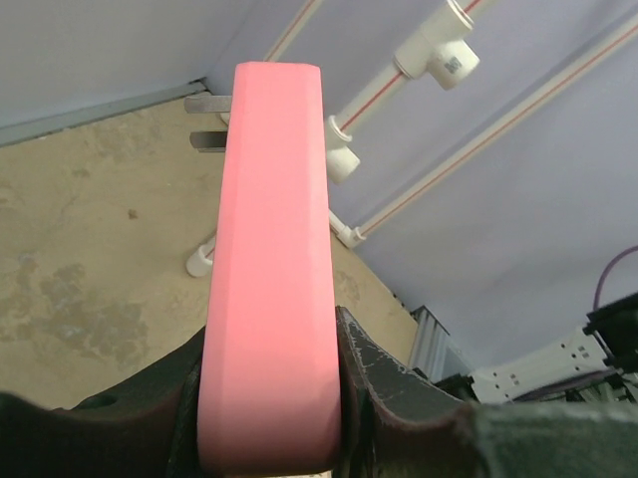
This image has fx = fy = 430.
The point at (381,278) lies at roughly 1.044 metres from the camera.
The distance from the camera to the pink socket block near (269,250) comes out to 0.110 metres.
Measured from the camera, the point at (531,144) is 0.791 metres away.
The estimated depth of the point at (366,205) from the camera is 0.963 metres.
Seen from the camera, the point at (373,147) lies at a depth of 0.901 metres.
Taking depth into account, the point at (613,379) and the pink socket block near (269,250) are 0.949 metres apart.
